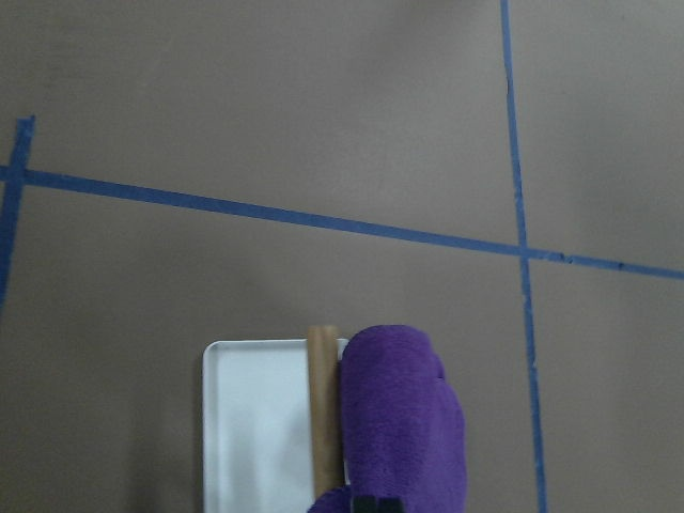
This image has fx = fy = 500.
In terms of depth, which comes first from the camera: pixel (518, 421) or pixel (111, 135)? Use a full sentence.

Comparing how far pixel (518, 421) and pixel (111, 135) are from the camera, the nearer is pixel (111, 135).

In terms of depth, which comes first from the camera: pixel (476, 262) or pixel (83, 341)? Use a full sentence.

Comparing how far pixel (476, 262) and pixel (83, 341) are from the camera, the nearer is pixel (83, 341).

In terms of depth, which comes first from the camera: pixel (635, 408) or pixel (114, 398)? Use a full sentence.

Comparing how far pixel (635, 408) and pixel (114, 398) are from the camera, the nearer is pixel (114, 398).

How far from the camera would you say pixel (133, 146) is? Use a full sentence.

The estimated depth of pixel (133, 146) from the camera is 31.9 cm.

Pixel (111, 135) to pixel (114, 398), how far? Use a full sentence.

The segment joining pixel (111, 135) and pixel (114, 398) has a length of 16.2 cm.

How far does pixel (83, 341) sit from pixel (518, 421)? Use a full sentence.

The segment joining pixel (518, 421) and pixel (83, 341) has a length of 30.5 cm.

Estimate, in the real 3D scene, the distance from pixel (635, 408) to pixel (476, 262). Use a full sentence.

The Euclidean distance from pixel (635, 408) to pixel (476, 262) measures 19.1 cm.

